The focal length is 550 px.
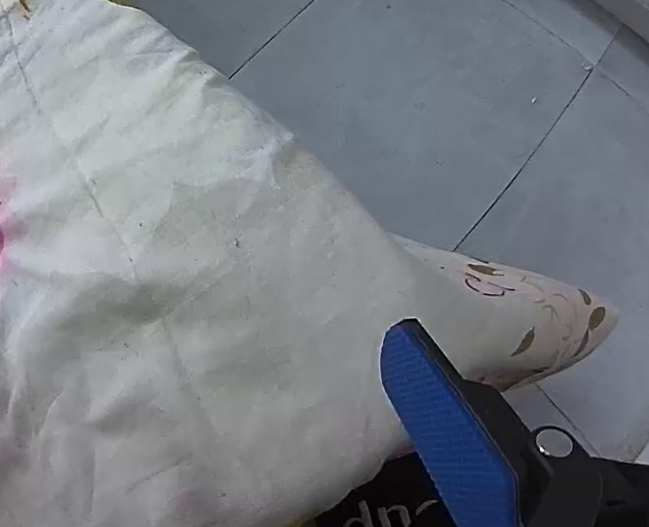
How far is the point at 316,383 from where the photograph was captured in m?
0.168

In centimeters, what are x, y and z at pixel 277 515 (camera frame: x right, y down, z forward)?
(-1.0, 8.1, 16.3)

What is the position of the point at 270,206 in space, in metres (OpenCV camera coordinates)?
(-0.018, -0.019, 0.183)

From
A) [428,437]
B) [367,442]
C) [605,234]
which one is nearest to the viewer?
[428,437]

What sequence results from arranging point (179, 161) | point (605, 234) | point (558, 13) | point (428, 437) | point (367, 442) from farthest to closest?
point (558, 13)
point (605, 234)
point (179, 161)
point (367, 442)
point (428, 437)

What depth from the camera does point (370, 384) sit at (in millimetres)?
167

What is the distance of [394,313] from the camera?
0.172 meters

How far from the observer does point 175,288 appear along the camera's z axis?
17.9 centimetres

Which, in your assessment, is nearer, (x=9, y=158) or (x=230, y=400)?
(x=230, y=400)

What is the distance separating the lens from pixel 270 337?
6.79 inches

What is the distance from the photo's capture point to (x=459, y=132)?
1.693 feet

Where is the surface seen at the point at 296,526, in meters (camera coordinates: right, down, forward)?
(-0.004, 0.088, 0.169)

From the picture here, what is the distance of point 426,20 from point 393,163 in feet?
0.564

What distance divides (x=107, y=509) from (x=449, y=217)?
404mm

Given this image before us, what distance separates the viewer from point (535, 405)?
457 mm

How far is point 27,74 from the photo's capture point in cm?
21.2

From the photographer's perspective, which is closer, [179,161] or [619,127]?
[179,161]

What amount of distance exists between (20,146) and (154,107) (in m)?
0.065

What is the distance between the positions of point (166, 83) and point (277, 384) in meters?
0.122

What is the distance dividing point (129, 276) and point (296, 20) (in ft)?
1.545

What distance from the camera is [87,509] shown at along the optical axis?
16.4 centimetres

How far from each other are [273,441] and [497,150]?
16.58 inches
